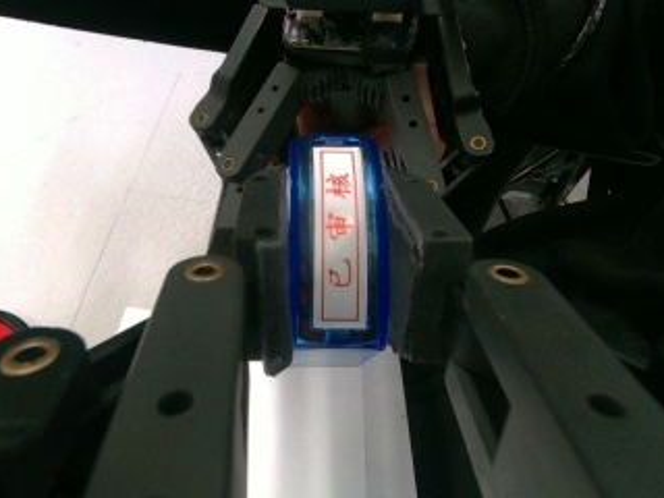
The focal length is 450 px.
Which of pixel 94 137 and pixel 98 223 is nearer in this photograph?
pixel 98 223

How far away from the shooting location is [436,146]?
16.8cm

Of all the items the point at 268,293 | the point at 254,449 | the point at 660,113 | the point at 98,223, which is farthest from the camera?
the point at 660,113

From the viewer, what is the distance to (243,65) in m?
0.174

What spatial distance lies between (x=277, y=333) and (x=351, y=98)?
134 millimetres

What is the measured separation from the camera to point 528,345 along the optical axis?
65mm

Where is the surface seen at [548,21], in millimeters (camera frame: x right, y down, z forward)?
(130, -137, 279)

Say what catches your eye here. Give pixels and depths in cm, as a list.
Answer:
- white sheet (326,436): 24.1 cm
- blue stamp (339,250): 10.7 cm

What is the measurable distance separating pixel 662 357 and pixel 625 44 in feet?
1.072

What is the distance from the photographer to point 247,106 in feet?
0.599

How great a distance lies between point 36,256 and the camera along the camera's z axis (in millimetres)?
275

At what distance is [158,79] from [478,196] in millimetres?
341

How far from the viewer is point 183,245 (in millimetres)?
307

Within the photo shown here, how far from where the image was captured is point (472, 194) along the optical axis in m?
0.455

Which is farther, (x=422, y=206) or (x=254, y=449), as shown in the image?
(x=254, y=449)

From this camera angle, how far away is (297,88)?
0.170 m

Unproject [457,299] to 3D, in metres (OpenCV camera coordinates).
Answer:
(0.024, 0.010, 0.087)

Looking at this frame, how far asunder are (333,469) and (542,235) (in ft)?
0.856
